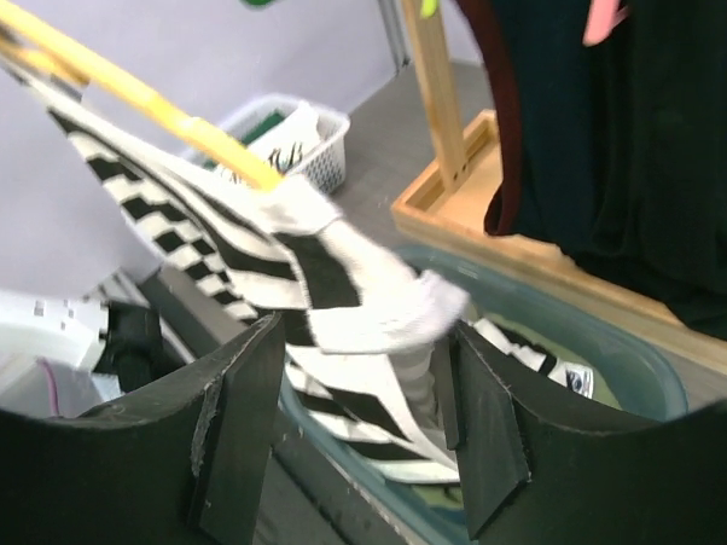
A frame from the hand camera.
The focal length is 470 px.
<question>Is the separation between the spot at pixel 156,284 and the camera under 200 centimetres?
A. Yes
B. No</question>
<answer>A</answer>
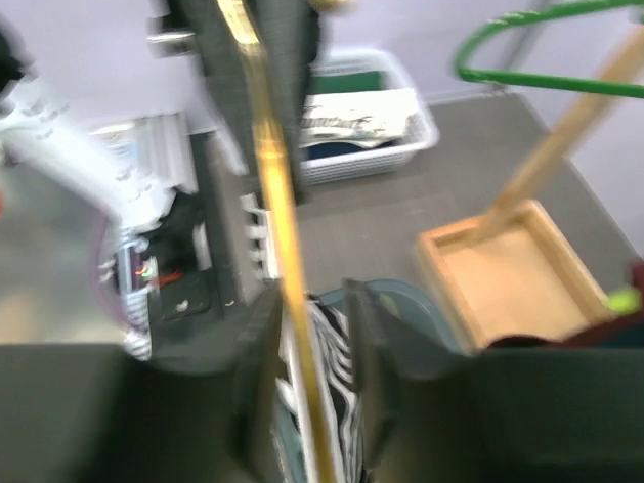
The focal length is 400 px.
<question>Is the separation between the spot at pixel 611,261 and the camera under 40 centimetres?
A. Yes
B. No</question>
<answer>B</answer>
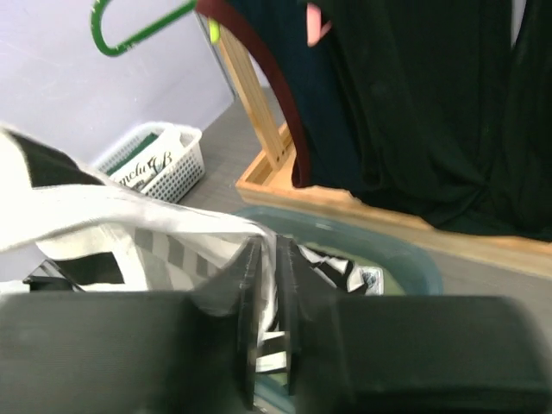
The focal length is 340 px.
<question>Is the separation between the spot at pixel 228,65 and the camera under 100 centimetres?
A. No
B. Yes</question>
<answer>B</answer>
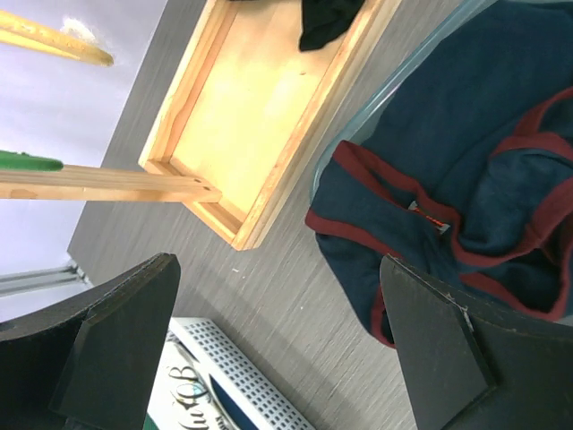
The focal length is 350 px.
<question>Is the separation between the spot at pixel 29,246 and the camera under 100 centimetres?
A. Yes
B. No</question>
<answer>A</answer>
